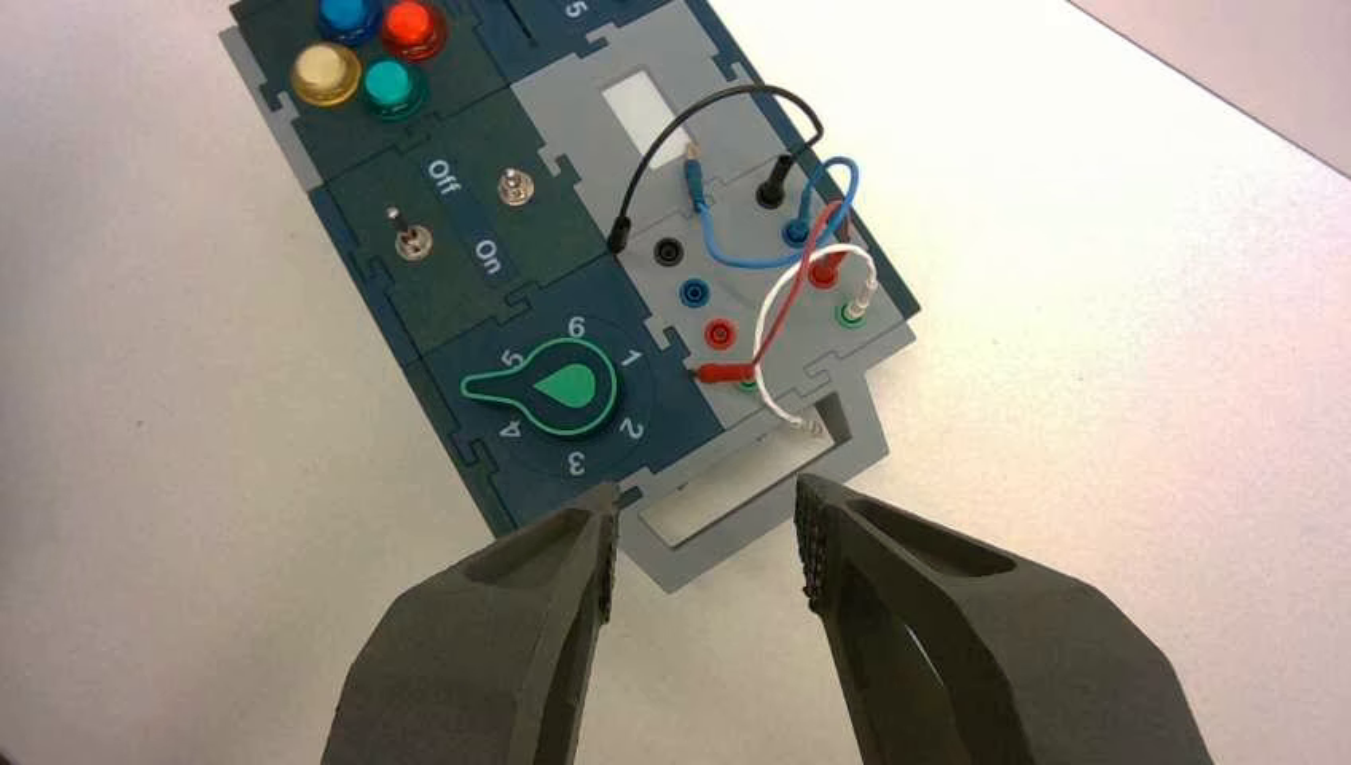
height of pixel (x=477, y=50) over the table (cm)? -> 8.8
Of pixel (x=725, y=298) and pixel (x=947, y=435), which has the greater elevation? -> pixel (x=725, y=298)
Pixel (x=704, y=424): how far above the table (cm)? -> 8.7
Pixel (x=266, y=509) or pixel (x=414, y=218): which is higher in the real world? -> pixel (x=414, y=218)
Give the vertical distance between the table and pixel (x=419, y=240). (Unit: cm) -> 9.1
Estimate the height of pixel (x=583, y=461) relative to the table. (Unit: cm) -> 8.8
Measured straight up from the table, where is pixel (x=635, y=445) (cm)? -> 8.8
